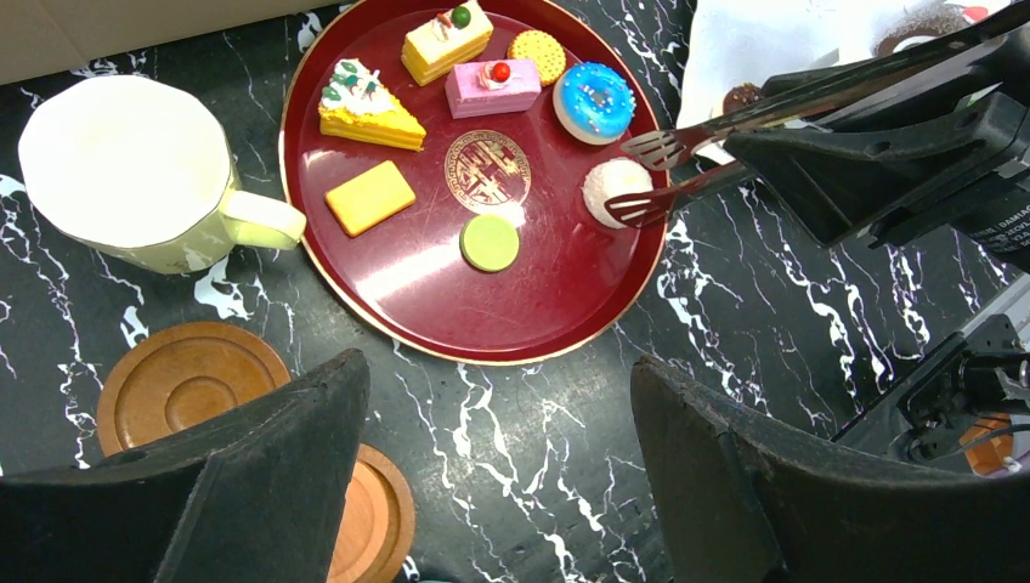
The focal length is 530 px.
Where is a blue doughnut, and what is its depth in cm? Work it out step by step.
Location: (595, 94)
Edge pixels: (567, 71), (626, 129)
Span in pixels = sqrt((626 - 567)**2 + (129 - 71)**2) = 83 px
Real span ~ 6.6 cm
Distance = focal length * real span / span in pixels = 530 * 6.6 / 83 = 42.1 cm
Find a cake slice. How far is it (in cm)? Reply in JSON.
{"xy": [362, 114], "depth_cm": 35.3}
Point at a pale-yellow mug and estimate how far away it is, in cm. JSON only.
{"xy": [123, 146], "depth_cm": 23.9}
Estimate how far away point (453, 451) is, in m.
0.378
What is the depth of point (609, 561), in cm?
40.4
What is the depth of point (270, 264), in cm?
35.6
